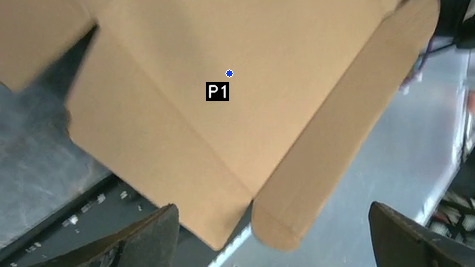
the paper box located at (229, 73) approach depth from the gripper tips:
13.1 centimetres
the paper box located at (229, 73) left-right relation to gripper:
Left
